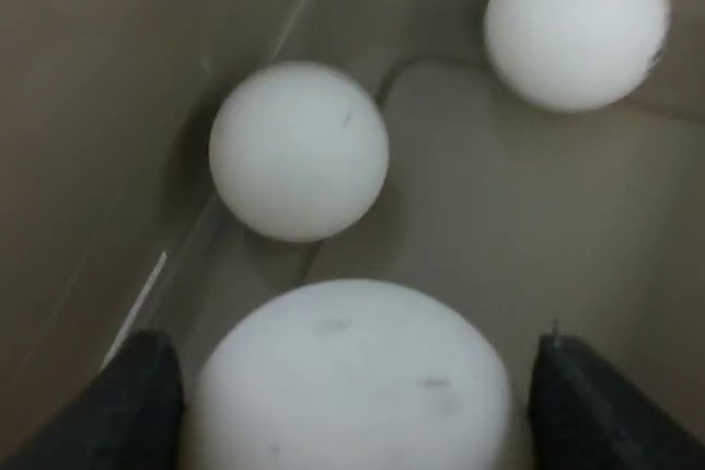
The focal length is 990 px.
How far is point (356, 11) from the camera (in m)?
0.284
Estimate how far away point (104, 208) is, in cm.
22.9
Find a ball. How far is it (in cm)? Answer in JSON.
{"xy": [358, 434], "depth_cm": 9.4}
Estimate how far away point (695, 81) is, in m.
0.254
